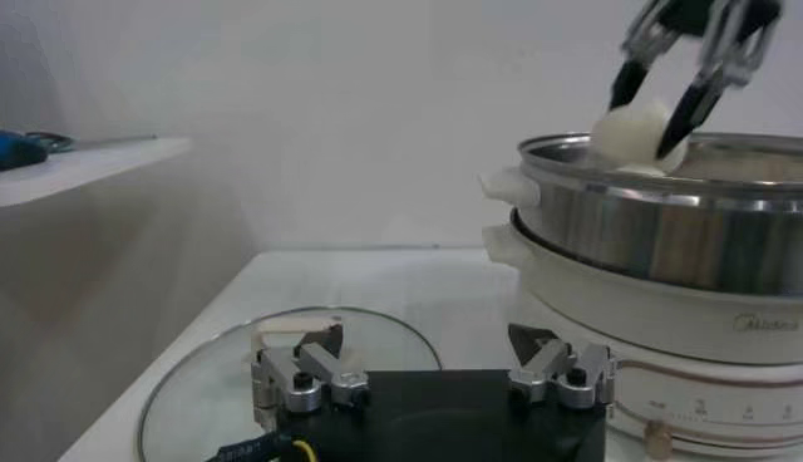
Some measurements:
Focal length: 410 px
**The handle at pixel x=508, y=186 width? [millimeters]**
49 mm

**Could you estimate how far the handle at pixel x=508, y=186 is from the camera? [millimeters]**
Close to 361 mm.

